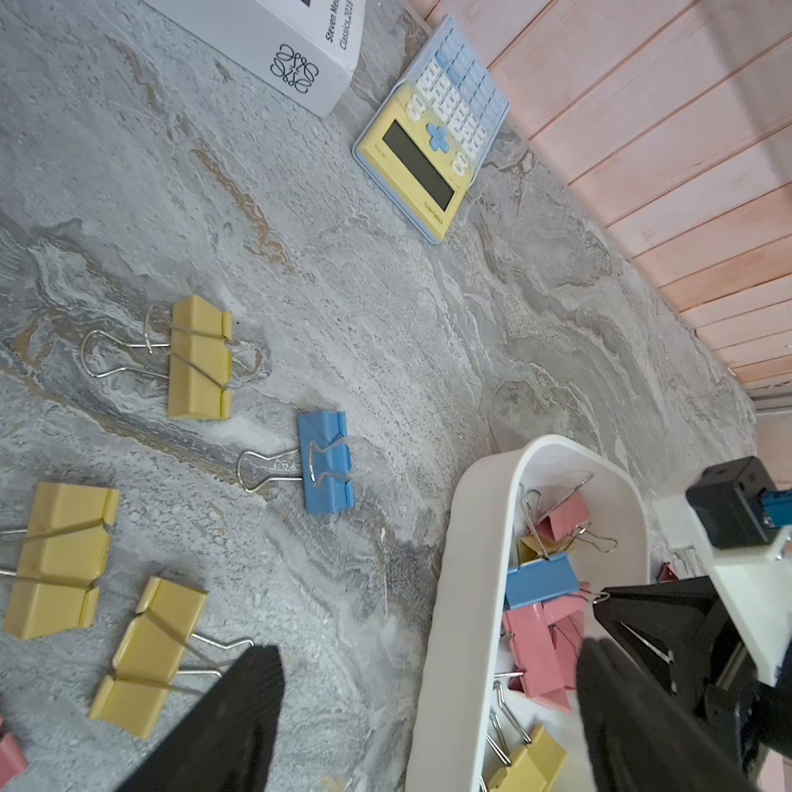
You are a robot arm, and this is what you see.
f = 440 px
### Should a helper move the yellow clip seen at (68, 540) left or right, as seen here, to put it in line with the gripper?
right

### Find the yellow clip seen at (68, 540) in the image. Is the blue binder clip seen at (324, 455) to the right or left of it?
right

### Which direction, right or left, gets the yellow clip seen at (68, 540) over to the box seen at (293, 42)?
right

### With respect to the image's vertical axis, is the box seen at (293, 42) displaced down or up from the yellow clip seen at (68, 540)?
up

